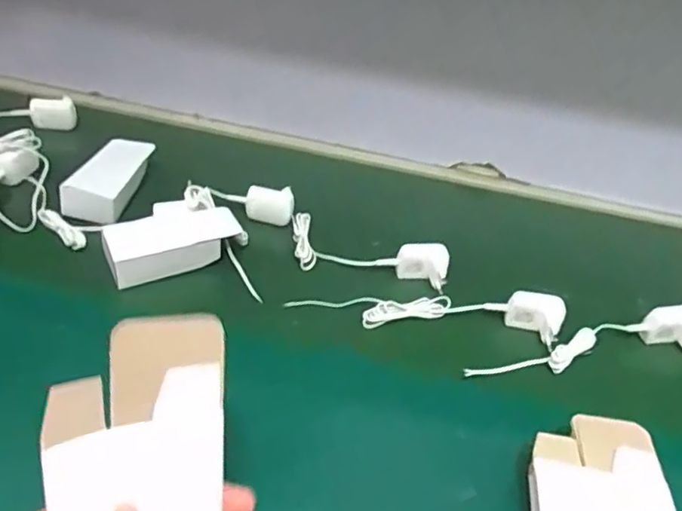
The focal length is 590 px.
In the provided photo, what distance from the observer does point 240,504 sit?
0.340m

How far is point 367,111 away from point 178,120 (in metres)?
0.351

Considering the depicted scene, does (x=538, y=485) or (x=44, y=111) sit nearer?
(x=538, y=485)

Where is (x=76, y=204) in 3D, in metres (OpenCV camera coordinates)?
(-0.323, -0.062, 0.721)

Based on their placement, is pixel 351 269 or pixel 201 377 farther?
pixel 351 269

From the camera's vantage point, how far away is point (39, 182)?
762mm

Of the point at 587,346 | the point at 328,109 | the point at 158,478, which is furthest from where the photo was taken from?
the point at 328,109

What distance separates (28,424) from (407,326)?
1.270ft

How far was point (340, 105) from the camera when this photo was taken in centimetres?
107.9

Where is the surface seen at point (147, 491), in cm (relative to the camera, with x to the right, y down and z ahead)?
(-10.2, 12.5, 31.2)

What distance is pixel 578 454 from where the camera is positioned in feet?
1.607

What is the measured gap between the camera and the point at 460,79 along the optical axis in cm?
118.4

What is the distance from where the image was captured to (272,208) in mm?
776

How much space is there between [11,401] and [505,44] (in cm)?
99.7

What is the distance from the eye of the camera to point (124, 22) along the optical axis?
0.953 meters

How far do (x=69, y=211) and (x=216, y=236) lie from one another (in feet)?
0.664

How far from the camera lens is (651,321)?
67.7 centimetres

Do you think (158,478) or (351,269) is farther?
(351,269)

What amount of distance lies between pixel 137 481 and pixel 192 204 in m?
0.467

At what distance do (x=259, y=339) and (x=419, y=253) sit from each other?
222 millimetres

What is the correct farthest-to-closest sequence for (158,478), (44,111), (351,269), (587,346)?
(44,111), (351,269), (587,346), (158,478)

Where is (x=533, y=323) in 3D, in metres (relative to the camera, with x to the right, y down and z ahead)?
(0.217, 0.077, 0.664)

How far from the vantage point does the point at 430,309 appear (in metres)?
0.671
